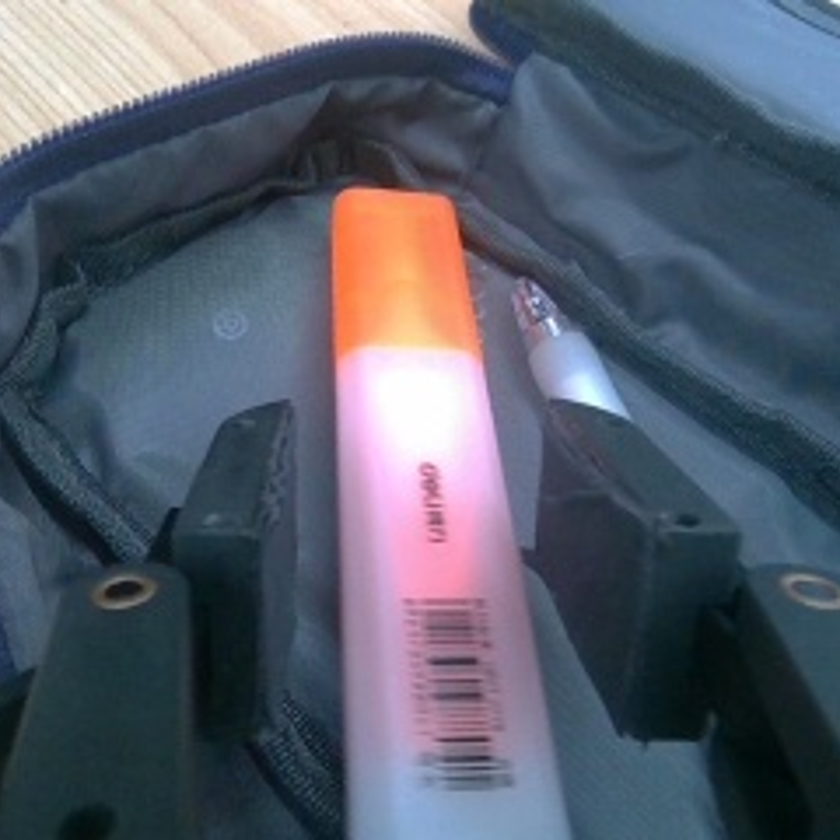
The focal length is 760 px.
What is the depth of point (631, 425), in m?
0.09
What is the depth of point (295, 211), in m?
0.16
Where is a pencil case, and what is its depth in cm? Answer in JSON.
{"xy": [796, 211], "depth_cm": 12.9}
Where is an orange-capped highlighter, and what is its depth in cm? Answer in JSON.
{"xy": [453, 764], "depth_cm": 7.6}
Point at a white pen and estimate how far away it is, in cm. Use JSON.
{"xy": [572, 376], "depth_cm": 13.0}
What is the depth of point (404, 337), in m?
0.10
